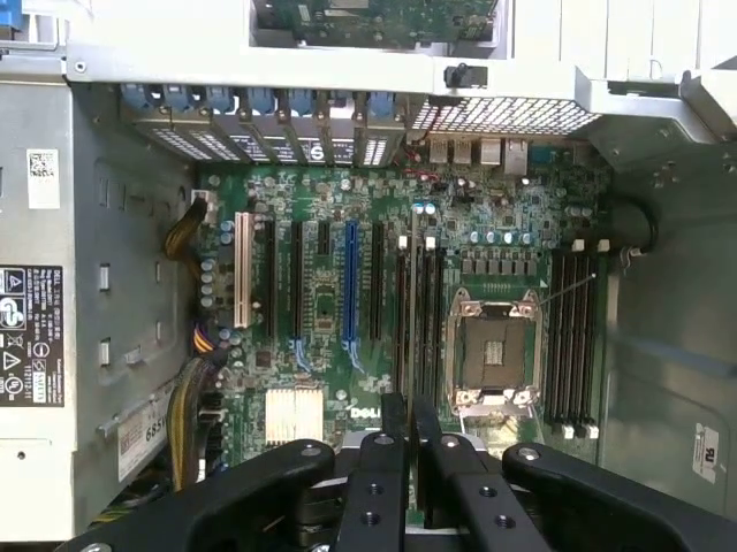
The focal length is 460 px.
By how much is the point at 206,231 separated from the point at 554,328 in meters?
0.28

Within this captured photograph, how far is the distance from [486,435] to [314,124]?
272 mm

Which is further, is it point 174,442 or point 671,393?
point 671,393

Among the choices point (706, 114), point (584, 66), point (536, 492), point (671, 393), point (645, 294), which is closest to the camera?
point (536, 492)

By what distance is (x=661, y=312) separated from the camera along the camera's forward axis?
308 mm

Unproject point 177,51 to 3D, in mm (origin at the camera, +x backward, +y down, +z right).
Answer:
(-192, -99, -81)

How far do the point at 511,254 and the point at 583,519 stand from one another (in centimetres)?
28.5

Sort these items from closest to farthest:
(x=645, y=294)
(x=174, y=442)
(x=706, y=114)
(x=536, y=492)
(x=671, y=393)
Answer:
(x=536, y=492), (x=706, y=114), (x=174, y=442), (x=671, y=393), (x=645, y=294)

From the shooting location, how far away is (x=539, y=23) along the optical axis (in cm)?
37.0

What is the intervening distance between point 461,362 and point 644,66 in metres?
0.29

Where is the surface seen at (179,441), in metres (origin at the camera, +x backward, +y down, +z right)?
(-0.275, 0.098, -0.115)

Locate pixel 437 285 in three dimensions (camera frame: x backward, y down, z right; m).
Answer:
(-0.354, 0.003, 0.054)

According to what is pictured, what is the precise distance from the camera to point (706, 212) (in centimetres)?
26.8

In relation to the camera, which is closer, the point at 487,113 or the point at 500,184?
the point at 487,113

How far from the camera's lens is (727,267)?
255 mm

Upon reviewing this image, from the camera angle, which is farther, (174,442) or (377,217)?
(377,217)

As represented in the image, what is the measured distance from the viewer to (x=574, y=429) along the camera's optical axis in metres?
0.37

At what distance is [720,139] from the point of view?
0.734 feet

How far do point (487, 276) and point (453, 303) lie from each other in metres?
0.04

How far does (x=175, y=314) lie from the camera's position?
0.32 metres

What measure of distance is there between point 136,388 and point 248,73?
0.624ft

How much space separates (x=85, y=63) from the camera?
19.1 centimetres

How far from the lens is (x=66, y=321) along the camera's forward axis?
20.3 centimetres
